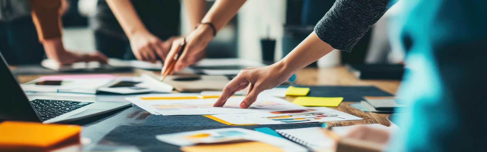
Along the viewing direction, how far away is the white paper located at [209, 108] (millimeters)? about 859mm
Along the viewing direction, how far away is the yellow sticky note located at [318, 101] (millimeters)? about 953mm
Along the viewing direction, how far away is the spot at pixel [412, 15] (millimeters)? about 518mm
Along the viewing direction, how far away is the spot at pixel [418, 2] (millimeters)? about 514mm
Along the viewing direction, how far away is the spot at pixel [458, 20] (millimeters)? about 508mm
